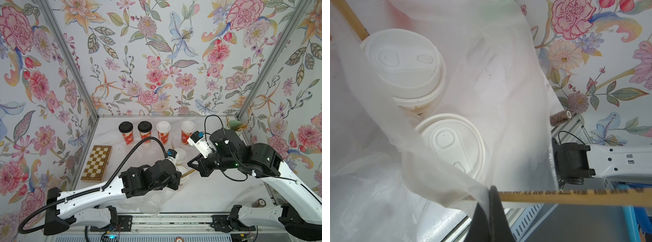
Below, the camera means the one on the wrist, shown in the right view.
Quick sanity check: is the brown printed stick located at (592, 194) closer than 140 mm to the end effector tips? Yes
